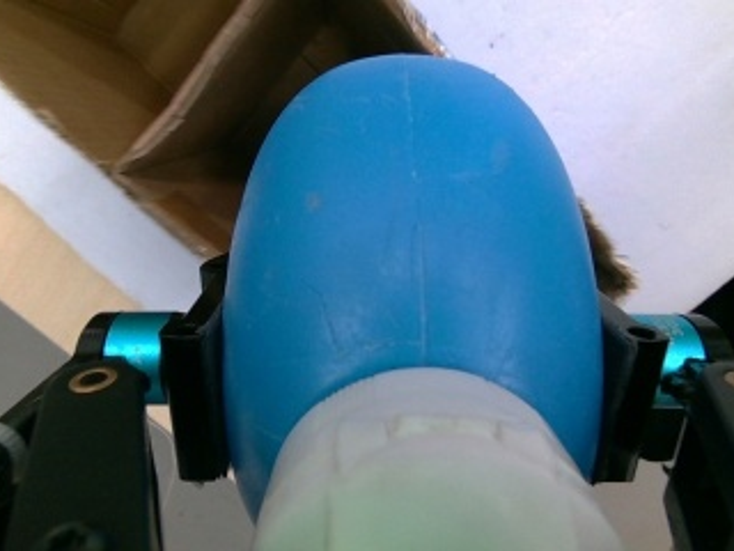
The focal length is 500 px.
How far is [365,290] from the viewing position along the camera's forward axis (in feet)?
0.238

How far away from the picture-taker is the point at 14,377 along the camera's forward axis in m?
1.150

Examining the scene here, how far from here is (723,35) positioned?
0.290 m

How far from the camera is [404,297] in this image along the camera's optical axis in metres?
0.072

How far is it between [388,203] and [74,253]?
1.061 feet

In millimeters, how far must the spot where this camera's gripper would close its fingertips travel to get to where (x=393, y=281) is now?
42

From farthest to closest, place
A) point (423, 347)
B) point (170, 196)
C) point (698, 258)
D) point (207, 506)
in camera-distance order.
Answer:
point (207, 506)
point (698, 258)
point (170, 196)
point (423, 347)

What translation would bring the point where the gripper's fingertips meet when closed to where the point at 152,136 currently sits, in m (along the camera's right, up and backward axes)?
(-0.068, 0.048, -0.029)

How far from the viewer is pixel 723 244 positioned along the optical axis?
325 millimetres

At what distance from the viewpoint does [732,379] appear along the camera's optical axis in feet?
0.242

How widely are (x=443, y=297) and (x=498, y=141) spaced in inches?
1.20

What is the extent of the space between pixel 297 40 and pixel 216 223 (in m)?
0.125

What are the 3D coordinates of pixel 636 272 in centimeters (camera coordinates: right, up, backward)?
(17.5, 0.2, -33.0)

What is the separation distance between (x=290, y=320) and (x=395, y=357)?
17 millimetres

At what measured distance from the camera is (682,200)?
317mm

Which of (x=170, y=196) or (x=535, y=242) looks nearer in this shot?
(x=535, y=242)

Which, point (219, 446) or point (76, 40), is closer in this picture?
point (219, 446)

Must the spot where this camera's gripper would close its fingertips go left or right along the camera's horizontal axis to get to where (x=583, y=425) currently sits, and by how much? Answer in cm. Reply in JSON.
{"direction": "right", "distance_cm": 2.9}

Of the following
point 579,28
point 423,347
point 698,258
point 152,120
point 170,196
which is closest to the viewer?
point 423,347

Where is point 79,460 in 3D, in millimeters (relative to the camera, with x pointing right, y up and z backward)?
(-33, -21, -56)

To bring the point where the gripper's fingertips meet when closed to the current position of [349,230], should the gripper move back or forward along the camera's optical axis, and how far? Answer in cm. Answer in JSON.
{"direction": "back", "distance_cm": 3.8}

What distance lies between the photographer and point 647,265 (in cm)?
32.9

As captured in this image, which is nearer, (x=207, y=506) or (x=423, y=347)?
(x=423, y=347)

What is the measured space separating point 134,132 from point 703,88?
1.024 ft

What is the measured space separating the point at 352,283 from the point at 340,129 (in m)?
0.028

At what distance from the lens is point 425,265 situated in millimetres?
74

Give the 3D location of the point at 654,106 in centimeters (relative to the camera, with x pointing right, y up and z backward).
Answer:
(17.1, 10.0, -30.1)
